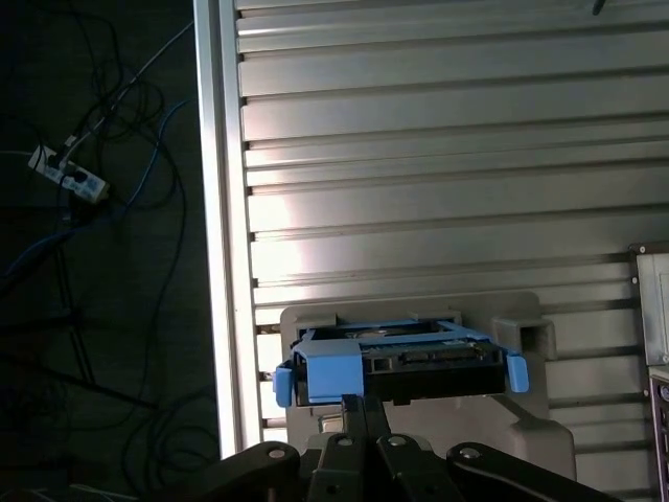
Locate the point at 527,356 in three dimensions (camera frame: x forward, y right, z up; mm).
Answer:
(345, 162, -84)

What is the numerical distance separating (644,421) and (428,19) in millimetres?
393

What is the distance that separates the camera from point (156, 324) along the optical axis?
1.180 meters

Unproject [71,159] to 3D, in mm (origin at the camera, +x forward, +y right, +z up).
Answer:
(1191, -765, 282)

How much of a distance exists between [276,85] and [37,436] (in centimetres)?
132.5

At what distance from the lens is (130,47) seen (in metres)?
1.212

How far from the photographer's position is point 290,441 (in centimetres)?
34.5

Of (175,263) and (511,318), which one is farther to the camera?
(175,263)

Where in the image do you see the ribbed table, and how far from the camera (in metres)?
[417, 157], 0.358 metres

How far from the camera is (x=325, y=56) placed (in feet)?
1.188

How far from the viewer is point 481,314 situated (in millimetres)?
346

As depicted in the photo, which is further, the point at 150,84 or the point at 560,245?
the point at 150,84

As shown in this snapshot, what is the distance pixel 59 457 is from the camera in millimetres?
1174

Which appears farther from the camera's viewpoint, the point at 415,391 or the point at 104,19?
the point at 104,19

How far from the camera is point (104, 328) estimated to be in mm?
1180

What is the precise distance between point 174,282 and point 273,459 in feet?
3.838

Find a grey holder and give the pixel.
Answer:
[529, 413]

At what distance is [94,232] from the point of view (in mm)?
1192

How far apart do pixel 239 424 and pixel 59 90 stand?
1291 mm
